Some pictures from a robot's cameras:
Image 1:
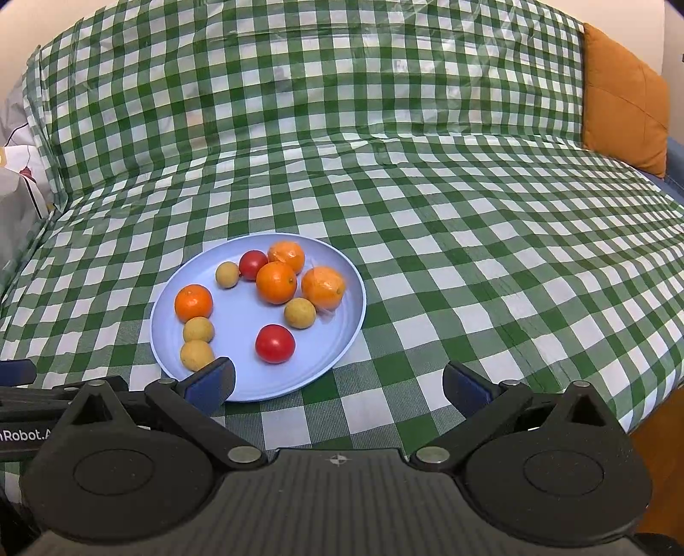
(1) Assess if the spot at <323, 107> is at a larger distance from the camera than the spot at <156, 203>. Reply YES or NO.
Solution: YES
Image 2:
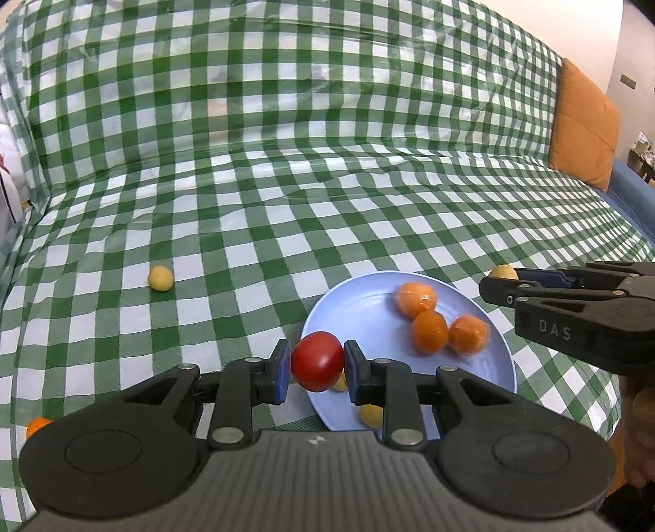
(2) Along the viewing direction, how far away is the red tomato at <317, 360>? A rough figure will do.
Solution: That's 0.14 m.
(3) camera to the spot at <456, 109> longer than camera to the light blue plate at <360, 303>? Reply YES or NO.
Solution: YES
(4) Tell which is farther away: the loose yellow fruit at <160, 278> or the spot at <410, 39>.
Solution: The spot at <410, 39> is the farther one.
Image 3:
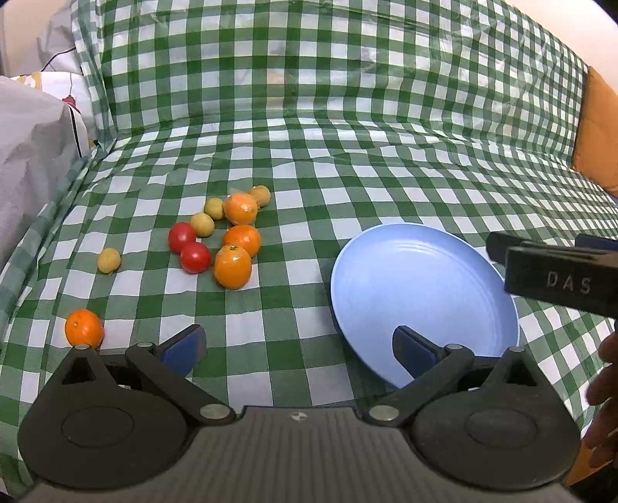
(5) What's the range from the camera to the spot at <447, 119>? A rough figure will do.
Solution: 0.56 m from the camera.
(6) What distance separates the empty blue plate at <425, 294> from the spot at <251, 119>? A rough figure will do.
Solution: 0.44 m
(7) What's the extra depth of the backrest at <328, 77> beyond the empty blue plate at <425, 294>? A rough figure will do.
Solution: It's 0.21 m farther away.
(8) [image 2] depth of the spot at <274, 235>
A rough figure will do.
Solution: The spot at <274, 235> sits about 0.36 m away.
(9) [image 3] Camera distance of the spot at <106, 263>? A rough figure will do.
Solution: 0.25 m, roughly.
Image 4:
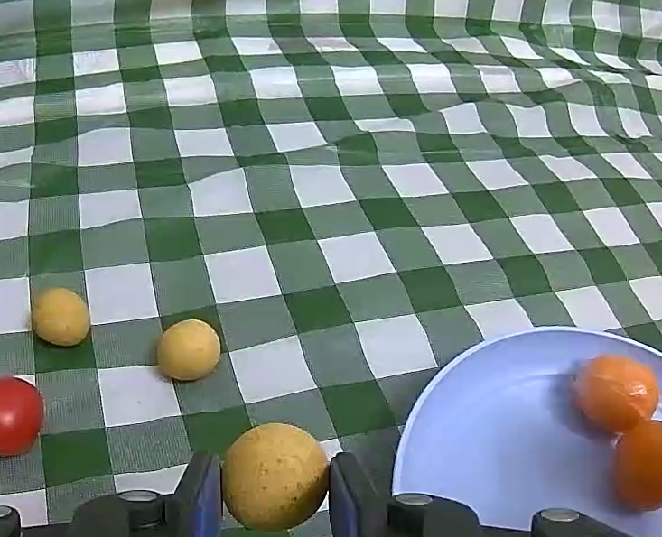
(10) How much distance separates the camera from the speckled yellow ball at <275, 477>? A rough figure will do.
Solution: The speckled yellow ball at <275, 477> sits about 0.14 m away.
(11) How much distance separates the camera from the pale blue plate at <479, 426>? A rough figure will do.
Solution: It's about 0.28 m away.
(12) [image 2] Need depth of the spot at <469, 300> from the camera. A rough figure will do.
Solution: That's 0.29 m.
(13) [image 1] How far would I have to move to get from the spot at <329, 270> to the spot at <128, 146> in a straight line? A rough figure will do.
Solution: Best guess: 0.55 m.
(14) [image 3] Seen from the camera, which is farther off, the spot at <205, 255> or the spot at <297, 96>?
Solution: Probably the spot at <297, 96>.
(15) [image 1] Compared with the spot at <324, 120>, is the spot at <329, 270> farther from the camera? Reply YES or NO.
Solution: NO
